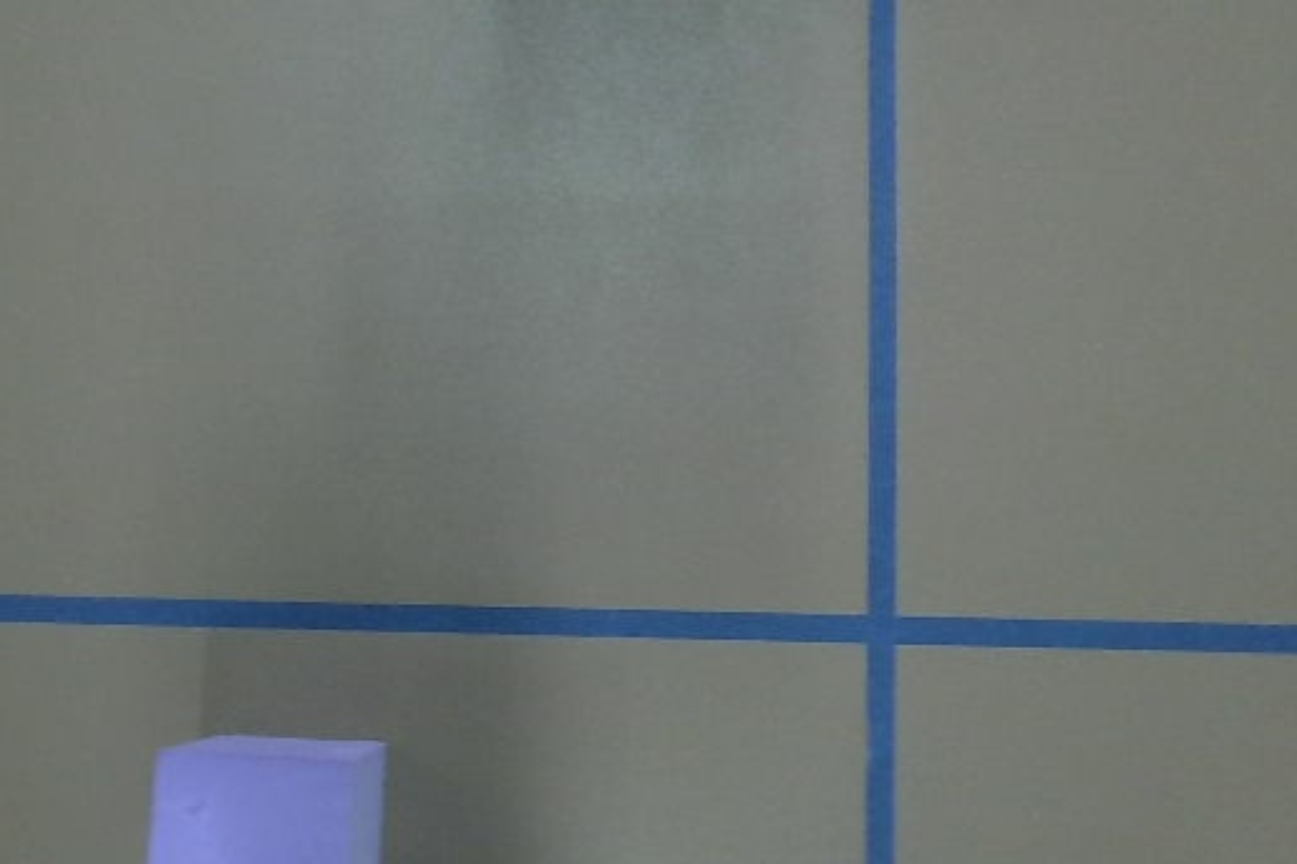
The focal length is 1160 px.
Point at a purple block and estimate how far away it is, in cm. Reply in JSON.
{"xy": [268, 824], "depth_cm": 35.4}
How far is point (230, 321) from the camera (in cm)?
43.7
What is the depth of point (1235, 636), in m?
0.409
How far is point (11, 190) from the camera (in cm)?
44.6
